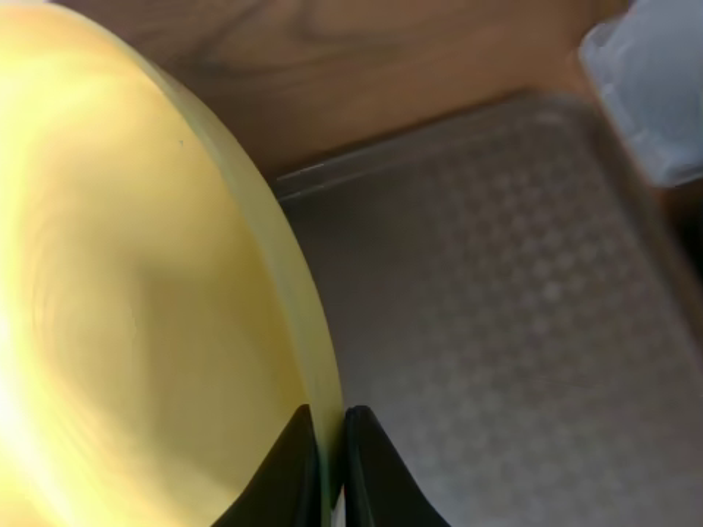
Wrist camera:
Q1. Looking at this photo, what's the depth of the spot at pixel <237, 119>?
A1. Approx. 369 millimetres.

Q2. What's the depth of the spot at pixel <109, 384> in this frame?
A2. Approx. 152 millimetres.

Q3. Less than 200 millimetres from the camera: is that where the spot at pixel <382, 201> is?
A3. No.

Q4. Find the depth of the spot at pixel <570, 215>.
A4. Approx. 357 millimetres.

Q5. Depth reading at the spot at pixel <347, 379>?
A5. Approx. 324 millimetres.

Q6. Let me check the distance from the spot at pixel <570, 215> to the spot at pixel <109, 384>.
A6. Approx. 325 millimetres.

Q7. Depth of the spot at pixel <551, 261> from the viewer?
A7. Approx. 350 millimetres.

